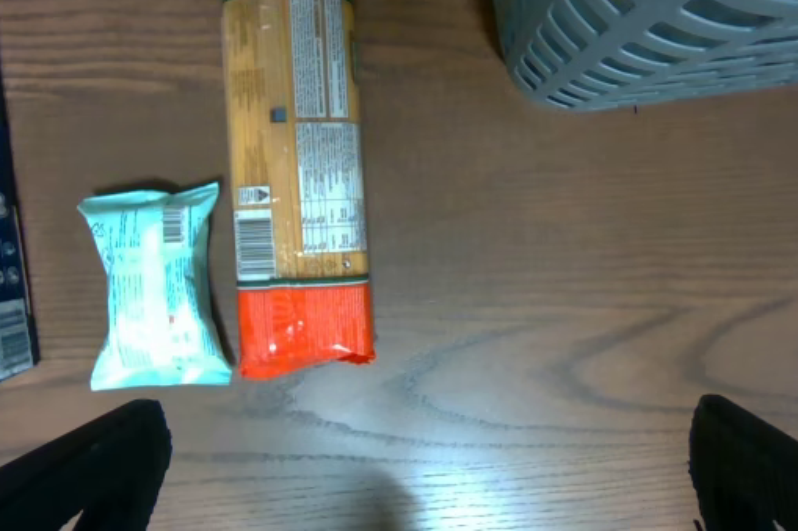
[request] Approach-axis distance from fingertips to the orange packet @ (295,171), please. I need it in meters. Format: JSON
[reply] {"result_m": 0.228}
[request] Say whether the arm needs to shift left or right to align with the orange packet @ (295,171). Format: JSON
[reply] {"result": "left"}
